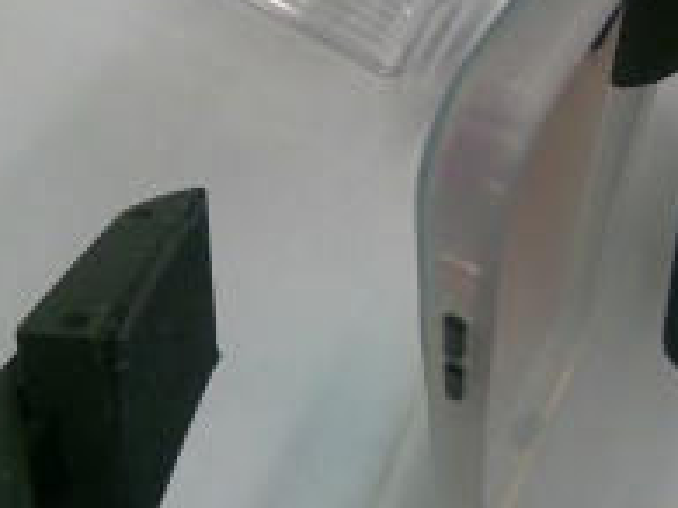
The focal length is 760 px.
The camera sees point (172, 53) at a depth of 11 in.
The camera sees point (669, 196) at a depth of 13 in.
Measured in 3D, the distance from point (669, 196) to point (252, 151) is 8 in.
